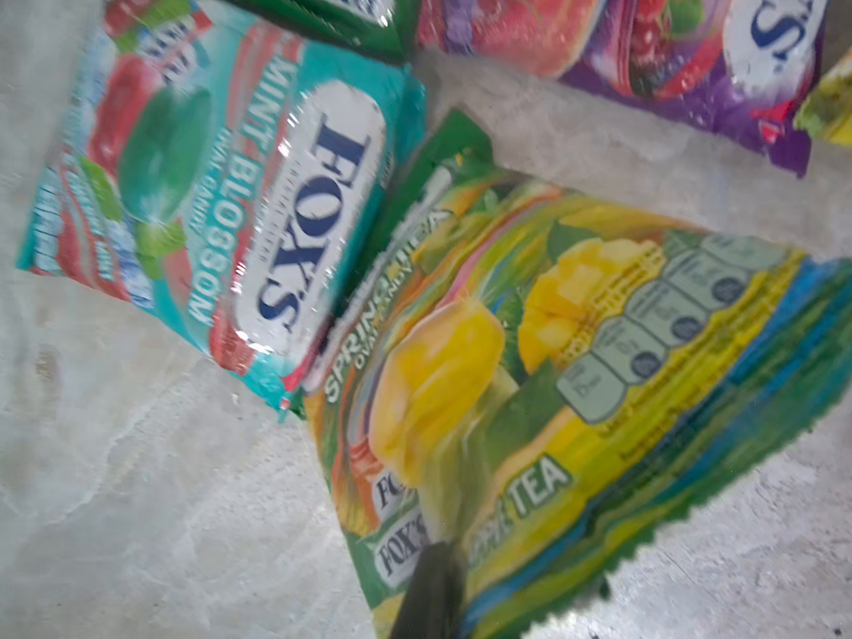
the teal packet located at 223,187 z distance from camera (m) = 0.16
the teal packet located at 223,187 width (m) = 0.13
